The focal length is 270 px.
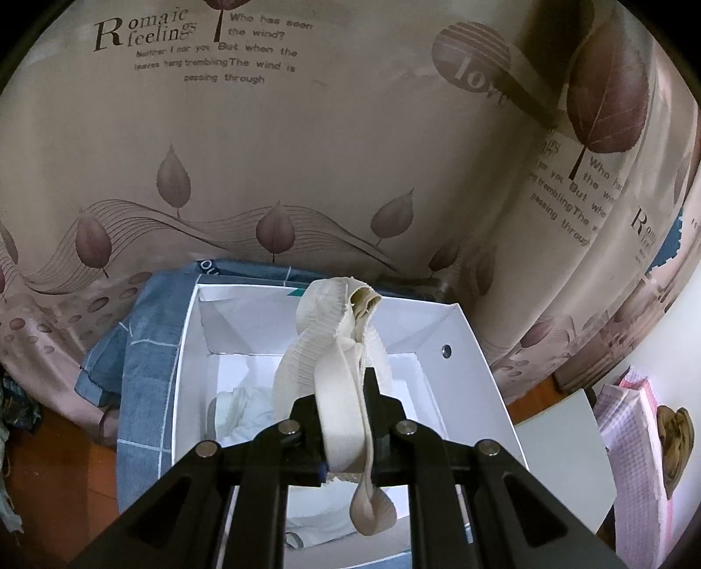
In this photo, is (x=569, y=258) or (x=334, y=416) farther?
(x=569, y=258)

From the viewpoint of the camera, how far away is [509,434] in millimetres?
213

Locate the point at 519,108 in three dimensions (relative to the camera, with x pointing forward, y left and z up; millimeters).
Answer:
(187, -188, 211)

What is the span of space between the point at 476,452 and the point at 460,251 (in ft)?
1.33

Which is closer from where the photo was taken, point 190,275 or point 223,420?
point 223,420

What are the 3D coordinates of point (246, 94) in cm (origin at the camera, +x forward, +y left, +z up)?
(19.3, 10.0, 20.7)

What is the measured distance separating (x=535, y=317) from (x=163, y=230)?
519 millimetres

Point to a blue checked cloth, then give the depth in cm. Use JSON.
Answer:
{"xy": [140, 394], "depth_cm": 22.1}

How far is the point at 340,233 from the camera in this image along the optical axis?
14.63 inches

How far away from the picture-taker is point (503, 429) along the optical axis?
8.76 inches

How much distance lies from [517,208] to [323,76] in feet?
0.81

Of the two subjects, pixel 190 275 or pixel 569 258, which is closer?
pixel 569 258

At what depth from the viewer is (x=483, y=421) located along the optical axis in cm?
25.3

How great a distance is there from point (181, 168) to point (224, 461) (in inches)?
12.94

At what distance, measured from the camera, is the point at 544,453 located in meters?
0.36

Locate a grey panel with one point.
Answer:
(565,447)

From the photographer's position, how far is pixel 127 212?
26.5 centimetres

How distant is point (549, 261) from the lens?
0.687 ft

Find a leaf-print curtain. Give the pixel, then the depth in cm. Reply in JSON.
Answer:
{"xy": [307, 153], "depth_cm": 26.3}

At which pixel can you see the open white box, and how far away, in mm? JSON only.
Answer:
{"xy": [478, 377], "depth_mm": 271}

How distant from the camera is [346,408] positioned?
8.1 cm
